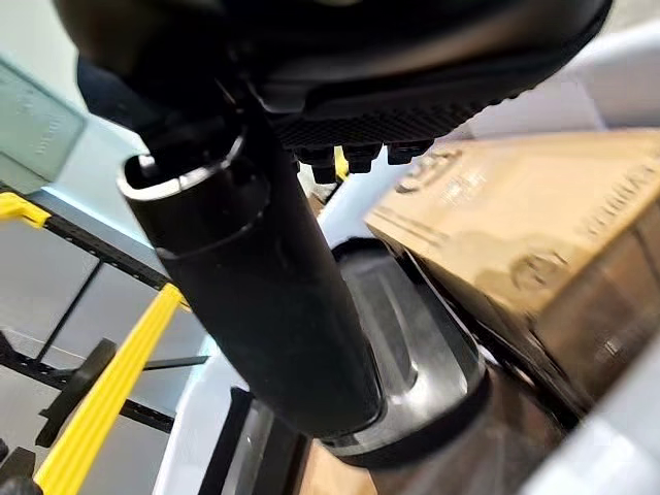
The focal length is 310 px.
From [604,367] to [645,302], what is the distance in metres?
0.033

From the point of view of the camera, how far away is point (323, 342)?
69 millimetres

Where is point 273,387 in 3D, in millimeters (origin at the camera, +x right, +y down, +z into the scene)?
(-13, 31, 73)

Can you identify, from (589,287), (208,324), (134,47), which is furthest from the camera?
(589,287)

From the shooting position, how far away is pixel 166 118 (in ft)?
0.152

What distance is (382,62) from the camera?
4.4 centimetres

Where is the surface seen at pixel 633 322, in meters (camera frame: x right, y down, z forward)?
(0.131, 0.028, 0.133)

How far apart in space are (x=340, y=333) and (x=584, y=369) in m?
0.132

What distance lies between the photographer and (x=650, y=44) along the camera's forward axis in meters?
0.132

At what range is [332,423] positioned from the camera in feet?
0.281

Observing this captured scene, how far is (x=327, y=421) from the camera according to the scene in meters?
0.085

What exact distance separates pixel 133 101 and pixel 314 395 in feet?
0.229

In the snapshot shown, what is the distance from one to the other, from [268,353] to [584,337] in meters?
0.137

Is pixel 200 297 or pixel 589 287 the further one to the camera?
pixel 589 287

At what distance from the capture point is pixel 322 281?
0.065 meters

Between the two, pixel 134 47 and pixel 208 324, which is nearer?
pixel 134 47

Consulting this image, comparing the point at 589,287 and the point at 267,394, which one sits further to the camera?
the point at 589,287

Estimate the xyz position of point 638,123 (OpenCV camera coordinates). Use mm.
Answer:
(158, -68, 156)

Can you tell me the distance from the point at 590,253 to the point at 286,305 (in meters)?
0.124

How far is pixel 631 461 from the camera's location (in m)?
0.119

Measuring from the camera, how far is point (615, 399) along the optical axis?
5.39 inches

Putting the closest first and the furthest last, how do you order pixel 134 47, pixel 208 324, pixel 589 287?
pixel 134 47 → pixel 208 324 → pixel 589 287
